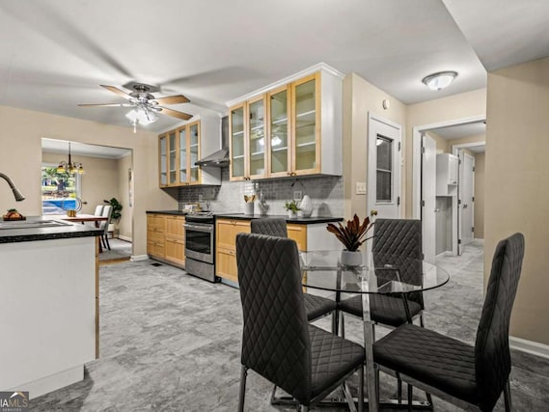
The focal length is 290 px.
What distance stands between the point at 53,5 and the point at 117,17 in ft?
1.29

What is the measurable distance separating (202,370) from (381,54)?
304cm

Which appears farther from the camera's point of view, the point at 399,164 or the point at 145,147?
the point at 145,147

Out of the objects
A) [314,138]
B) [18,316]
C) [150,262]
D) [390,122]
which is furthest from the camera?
[150,262]

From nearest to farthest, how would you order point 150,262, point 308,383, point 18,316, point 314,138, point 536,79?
1. point 308,383
2. point 18,316
3. point 536,79
4. point 314,138
5. point 150,262

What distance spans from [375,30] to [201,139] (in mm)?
3149

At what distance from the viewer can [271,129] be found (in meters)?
3.61

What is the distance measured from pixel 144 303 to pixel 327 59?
10.6ft

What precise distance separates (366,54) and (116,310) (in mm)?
3556

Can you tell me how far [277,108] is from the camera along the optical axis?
11.6 feet

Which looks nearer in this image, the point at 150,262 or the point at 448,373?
the point at 448,373

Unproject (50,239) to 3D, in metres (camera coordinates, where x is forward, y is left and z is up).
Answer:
(1.71, 1.30, -0.20)

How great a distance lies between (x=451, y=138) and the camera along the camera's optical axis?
19.5ft

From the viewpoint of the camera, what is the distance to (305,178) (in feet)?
12.0

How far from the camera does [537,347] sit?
2.12m

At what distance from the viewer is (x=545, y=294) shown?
83.1 inches

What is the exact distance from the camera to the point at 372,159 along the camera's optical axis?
138 inches

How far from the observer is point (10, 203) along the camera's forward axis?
425cm

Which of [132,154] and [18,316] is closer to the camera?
[18,316]

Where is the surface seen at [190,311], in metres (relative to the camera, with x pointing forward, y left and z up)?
(3.00, 0.86, -1.08)

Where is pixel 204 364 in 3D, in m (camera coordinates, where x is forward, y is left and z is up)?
(2.01, 0.48, -1.09)

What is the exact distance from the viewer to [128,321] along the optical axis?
108 inches

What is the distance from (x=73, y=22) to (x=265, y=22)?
57.9 inches
